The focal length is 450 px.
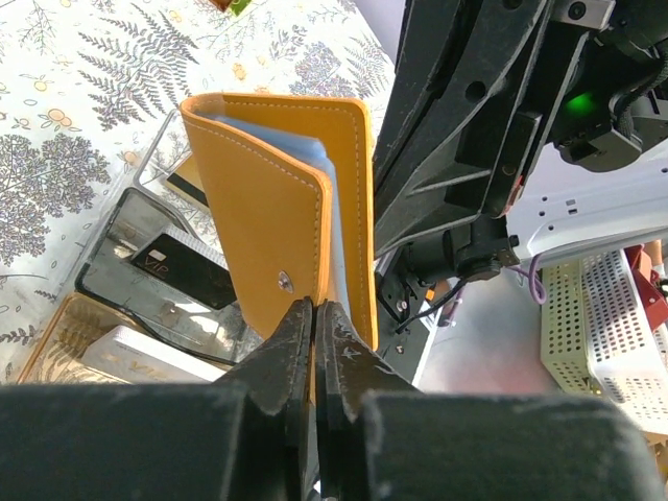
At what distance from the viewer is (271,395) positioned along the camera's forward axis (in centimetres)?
7.2

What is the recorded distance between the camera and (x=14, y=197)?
11.87 inches

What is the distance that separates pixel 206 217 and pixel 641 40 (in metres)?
0.334

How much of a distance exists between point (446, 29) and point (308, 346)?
0.453 ft

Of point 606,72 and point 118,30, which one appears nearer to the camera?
point 606,72

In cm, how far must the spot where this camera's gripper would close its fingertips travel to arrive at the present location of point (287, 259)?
2.1

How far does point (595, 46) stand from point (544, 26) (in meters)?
0.105

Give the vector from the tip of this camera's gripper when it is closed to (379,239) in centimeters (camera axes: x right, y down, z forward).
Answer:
(2.4, -2.5, 3.2)

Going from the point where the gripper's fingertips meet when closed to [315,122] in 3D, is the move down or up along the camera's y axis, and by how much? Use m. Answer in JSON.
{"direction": "up", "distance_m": 0.062}

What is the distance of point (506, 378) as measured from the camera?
73.6 cm

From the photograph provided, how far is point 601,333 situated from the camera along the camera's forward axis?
0.779m

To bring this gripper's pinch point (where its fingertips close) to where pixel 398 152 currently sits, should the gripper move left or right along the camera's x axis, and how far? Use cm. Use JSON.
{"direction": "right", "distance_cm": 3.1}

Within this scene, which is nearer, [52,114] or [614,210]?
[52,114]

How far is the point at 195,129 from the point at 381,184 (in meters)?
0.072

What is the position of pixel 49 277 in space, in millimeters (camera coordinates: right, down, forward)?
(-197, 18, 304)

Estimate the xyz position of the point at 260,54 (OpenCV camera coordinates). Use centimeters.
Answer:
(-8.7, -23.1, 52.9)

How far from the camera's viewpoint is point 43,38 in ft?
1.141

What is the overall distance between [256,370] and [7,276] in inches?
11.12

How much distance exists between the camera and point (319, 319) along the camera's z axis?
12.1 cm

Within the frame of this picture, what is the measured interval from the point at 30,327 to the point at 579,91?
0.375 metres

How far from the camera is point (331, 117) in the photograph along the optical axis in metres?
0.145

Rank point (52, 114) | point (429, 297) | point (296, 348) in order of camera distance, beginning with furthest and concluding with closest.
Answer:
point (429, 297), point (52, 114), point (296, 348)

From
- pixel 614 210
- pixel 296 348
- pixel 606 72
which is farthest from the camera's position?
pixel 614 210

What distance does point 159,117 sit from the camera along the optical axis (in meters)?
0.404

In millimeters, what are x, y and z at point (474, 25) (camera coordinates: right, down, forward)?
(54, -86, 173)

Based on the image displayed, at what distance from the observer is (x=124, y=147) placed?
37.2 cm

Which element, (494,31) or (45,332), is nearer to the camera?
(494,31)
